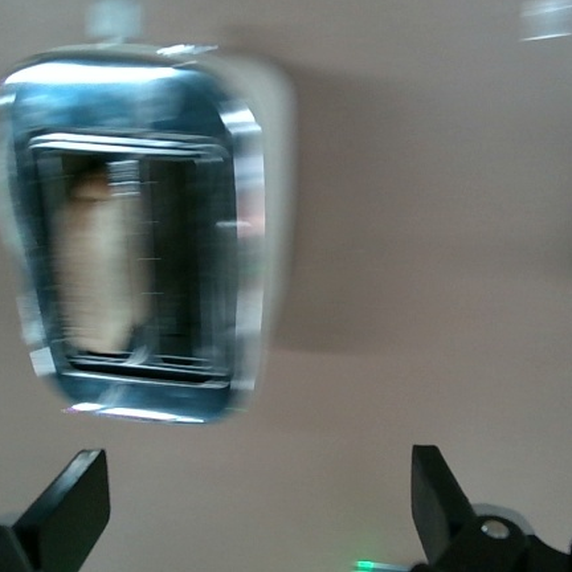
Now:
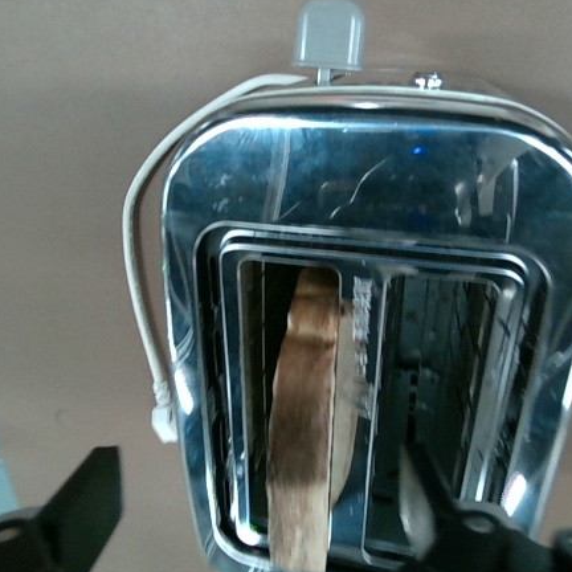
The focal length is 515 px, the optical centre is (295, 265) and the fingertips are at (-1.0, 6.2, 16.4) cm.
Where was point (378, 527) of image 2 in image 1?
[171, 351]
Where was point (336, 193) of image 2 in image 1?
[95, 107]
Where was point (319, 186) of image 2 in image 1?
[85, 103]
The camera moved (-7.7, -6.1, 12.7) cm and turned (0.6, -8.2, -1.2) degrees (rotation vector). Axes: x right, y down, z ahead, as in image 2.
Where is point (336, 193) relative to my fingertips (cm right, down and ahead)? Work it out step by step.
In image 1: (95, 107)
Lens distortion: small
Without the rotation = (95, 107) rotated by (-0.6, 8.2, 1.2) degrees = (179, 116)
Shift in x = 179 - 336 = -157 px
Pixels from centre = 179 - 295 = -116 px
Depth = (focal length * move right - pixels from centre * move ahead) / shift = (515 * (-7.7) - (-116) * 12.7) / (-157) = (-3965.5 - (-1473.2)) / (-157) = -2492.3 / (-157) = 15.9 cm
Right of the camera = (x - centre x) * depth / focal length = (336 - 295) * 15.9 / 515 = 1.3 cm
Down from the camera = (y - centre y) * depth / focal length = (193 - 265) * 15.9 / 515 = -2.2 cm
Offset = (right, down, depth) - fingertips = (1.3, -2.2, 15.9) - (-1.0, 6.2, 16.4) = (2.3, -8.4, -0.5) cm
Between the fingers? no
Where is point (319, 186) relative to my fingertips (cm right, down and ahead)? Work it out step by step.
In image 1: (85, 103)
Lens distortion: small
Without the rotation = (85, 103) rotated by (-0.6, 8.2, 1.2) degrees = (170, 113)
Shift in x = 170 - 319 = -149 px
Pixels from centre = 170 - 295 = -125 px
Depth = (focal length * move right - pixels from centre * move ahead) / shift = (515 * (-7.7) - (-125) * 12.7) / (-149) = (-3965.5 - (-1587.5)) / (-149) = -2378 / (-149) = 16.0 cm
Right of the camera = (x - centre x) * depth / focal length = (319 - 295) * 16.0 / 515 = 0.7 cm
Down from the camera = (y - centre y) * depth / focal length = (186 - 265) * 16.0 / 515 = -2.5 cm
Offset = (right, down, depth) - fingertips = (0.7, -2.5, 16.0) - (-1.0, 6.2, 16.4) = (1.7, -8.7, -0.4) cm
Between the fingers? no
